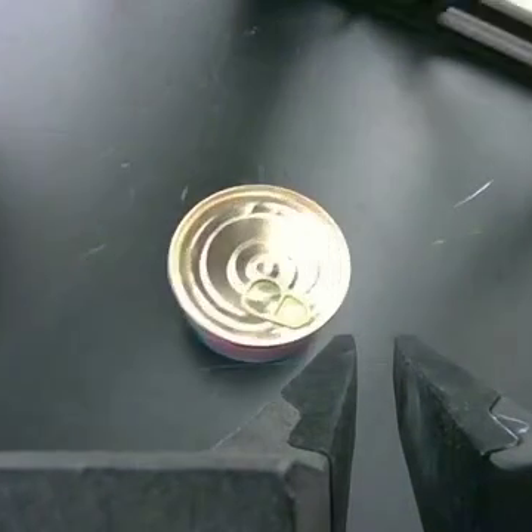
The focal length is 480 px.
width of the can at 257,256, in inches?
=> 3.4
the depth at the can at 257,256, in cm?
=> 23.2
